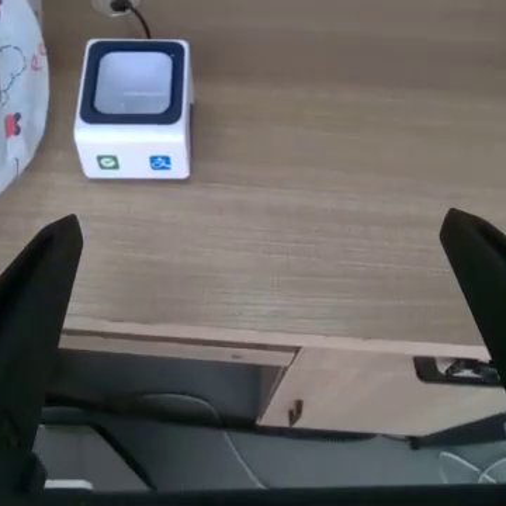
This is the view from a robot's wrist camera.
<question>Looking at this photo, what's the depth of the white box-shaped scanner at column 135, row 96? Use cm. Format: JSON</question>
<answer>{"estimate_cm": 39.5}</answer>
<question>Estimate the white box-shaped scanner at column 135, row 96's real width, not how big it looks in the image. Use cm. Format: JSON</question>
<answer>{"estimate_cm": 9.6}</answer>
